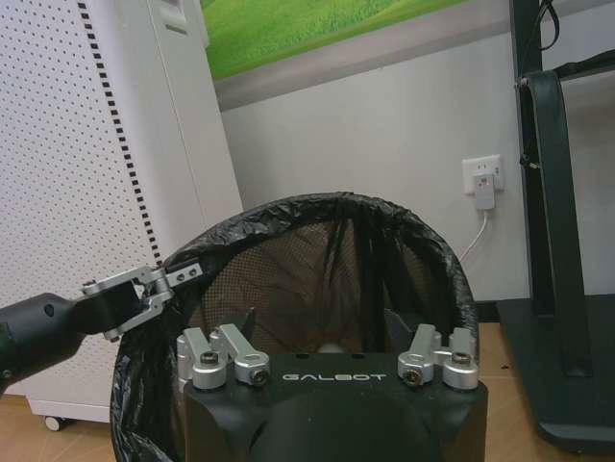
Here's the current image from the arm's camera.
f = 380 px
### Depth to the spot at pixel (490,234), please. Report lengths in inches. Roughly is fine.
37in

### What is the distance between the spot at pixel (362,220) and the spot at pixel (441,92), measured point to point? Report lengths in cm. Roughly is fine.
74cm

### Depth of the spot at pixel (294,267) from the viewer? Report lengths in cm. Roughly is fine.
33cm

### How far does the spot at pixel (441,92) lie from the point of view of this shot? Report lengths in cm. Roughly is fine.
88cm

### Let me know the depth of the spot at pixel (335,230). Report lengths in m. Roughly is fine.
0.30m

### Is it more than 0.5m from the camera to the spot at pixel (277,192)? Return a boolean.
true

